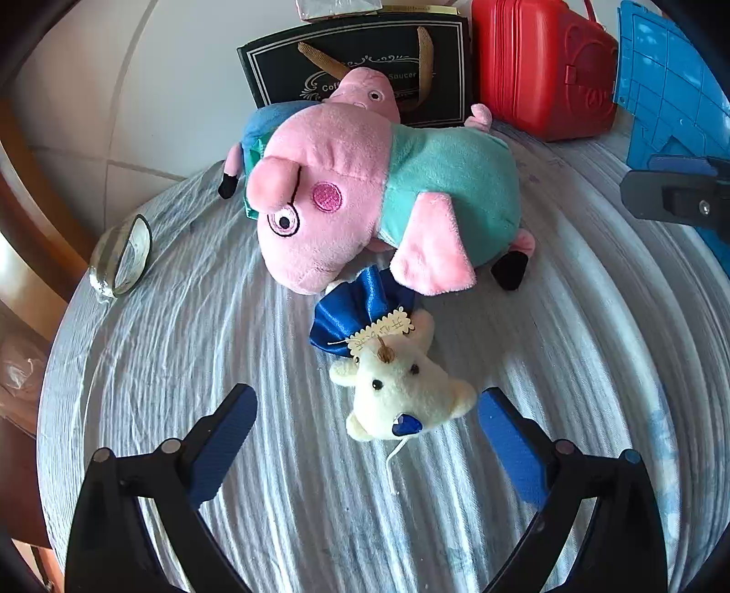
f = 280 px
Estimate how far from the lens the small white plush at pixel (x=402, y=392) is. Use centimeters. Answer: That's 12.3 cm.
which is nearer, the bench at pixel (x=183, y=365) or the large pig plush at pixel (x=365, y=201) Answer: The closer one is the large pig plush.
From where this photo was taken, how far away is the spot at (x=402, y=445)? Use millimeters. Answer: Roughly 142 mm.
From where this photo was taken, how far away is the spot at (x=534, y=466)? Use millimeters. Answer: Roughly 63 mm.
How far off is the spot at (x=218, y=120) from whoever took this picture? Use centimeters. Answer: 34.5 cm.
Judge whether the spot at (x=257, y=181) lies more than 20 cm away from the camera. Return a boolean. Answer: False
